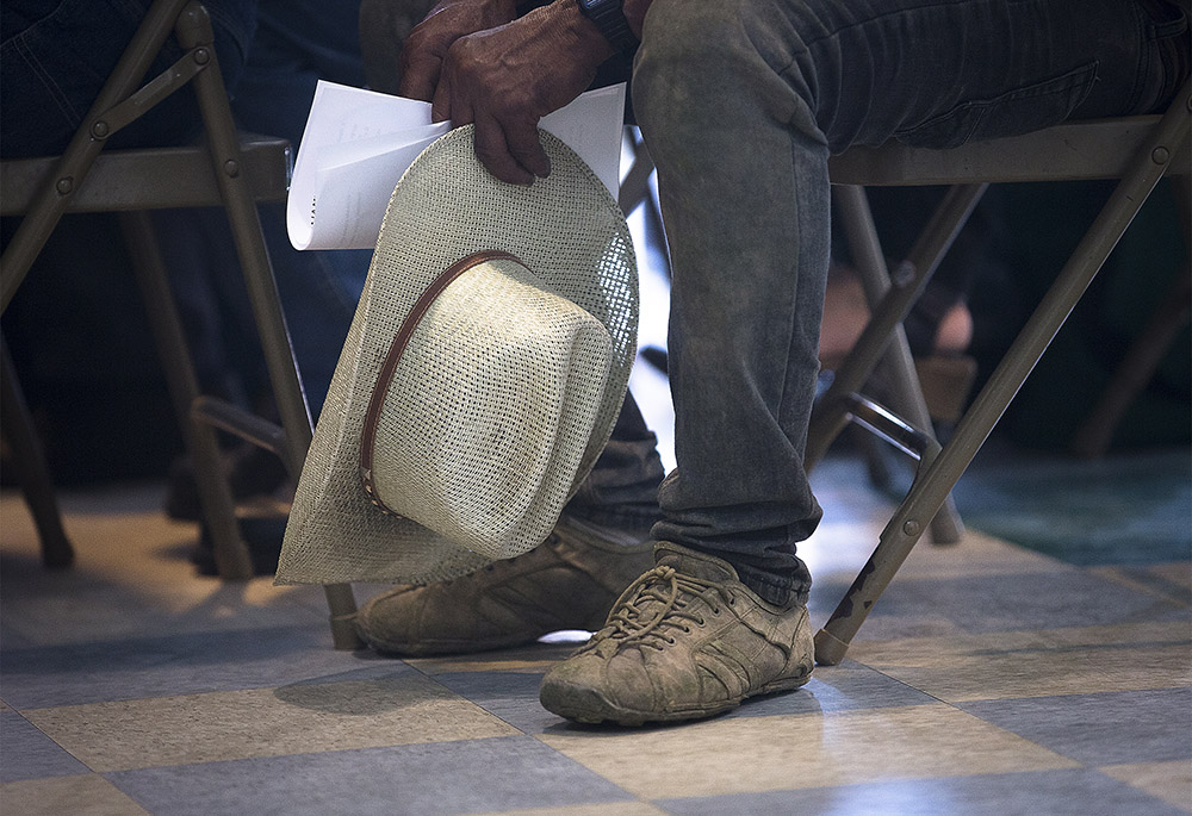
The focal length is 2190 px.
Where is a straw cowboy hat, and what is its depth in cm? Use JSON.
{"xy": [470, 374], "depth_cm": 160.1}
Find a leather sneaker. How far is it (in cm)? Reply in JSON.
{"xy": [508, 596], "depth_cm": 182.7}
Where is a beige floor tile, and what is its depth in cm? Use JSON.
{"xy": [801, 752], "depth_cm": 153.2}
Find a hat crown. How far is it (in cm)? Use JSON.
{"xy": [489, 409], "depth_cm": 160.1}
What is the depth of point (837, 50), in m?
1.623
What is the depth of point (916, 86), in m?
1.671
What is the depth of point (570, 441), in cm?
165.0
